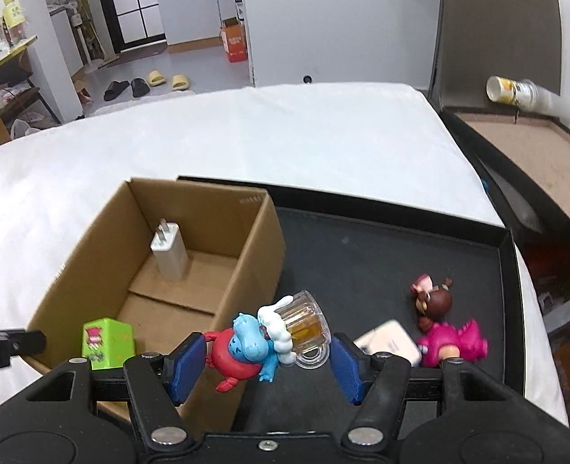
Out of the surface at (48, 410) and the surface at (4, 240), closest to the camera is the surface at (48, 410).
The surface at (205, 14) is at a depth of 2235 millimeters.
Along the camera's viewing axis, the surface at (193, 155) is 512 millimeters out.
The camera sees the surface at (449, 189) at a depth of 422 millimeters.
